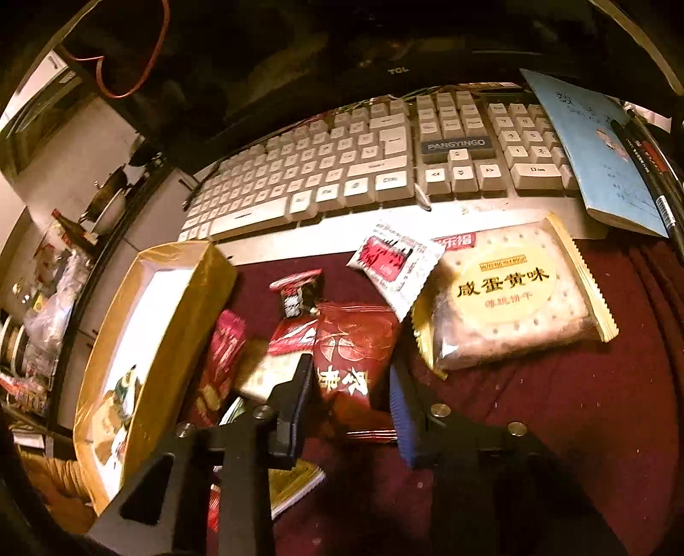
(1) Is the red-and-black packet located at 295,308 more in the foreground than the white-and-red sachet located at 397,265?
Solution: No.
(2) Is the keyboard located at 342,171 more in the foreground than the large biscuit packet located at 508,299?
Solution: No.
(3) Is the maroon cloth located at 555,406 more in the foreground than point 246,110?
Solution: Yes.
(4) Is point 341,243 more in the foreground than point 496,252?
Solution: No.
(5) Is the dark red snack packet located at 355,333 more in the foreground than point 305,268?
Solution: Yes.
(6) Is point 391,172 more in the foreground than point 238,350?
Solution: No.
